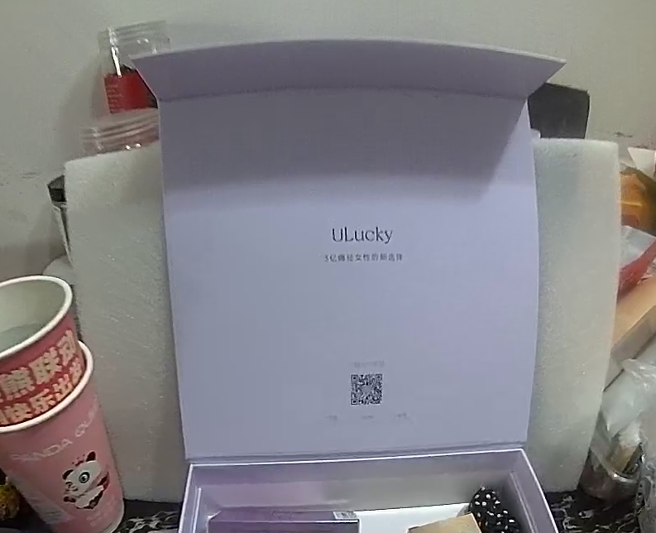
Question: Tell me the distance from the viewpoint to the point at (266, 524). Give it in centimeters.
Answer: The point at (266, 524) lies at roughly 26.1 cm from the camera.

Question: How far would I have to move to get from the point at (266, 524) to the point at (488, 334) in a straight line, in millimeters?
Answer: The segment joining the point at (266, 524) and the point at (488, 334) has a length of 174 mm.

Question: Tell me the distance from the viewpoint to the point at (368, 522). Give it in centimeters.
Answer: The z-distance from the camera to the point at (368, 522) is 31.1 cm.

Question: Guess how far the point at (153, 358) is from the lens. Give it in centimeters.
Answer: The distance from the camera to the point at (153, 358) is 29.1 cm.

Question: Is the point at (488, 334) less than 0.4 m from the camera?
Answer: Yes.

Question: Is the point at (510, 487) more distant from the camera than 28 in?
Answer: No.

